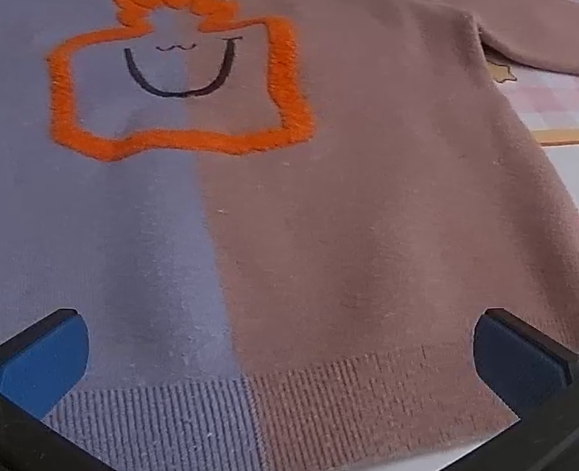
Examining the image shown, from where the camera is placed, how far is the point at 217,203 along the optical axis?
257 millimetres

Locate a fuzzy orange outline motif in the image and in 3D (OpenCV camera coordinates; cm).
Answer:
(177, 77), at (-5.9, -8.2, 30.4)

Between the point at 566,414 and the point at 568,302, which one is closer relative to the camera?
the point at 566,414

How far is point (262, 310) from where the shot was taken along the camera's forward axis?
226 mm

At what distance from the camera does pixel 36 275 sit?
0.720 ft

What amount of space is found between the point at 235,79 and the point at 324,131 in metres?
0.06

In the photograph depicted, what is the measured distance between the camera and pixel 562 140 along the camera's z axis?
332 mm

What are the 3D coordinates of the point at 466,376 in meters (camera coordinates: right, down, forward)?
(0.067, 0.054, 0.218)

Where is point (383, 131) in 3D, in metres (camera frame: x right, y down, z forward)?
(0.048, -0.052, 0.302)

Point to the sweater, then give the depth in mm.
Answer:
(177, 198), 255 mm

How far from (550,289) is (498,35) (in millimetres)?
222

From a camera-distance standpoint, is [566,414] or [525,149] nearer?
[566,414]

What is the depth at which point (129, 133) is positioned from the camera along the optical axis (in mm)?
276

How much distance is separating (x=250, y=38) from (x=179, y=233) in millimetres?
147

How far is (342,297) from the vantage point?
0.767ft

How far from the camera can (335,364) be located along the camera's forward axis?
0.704ft

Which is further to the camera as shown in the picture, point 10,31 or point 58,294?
point 10,31

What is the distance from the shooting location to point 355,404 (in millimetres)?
206

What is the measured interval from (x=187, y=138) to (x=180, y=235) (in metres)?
0.06
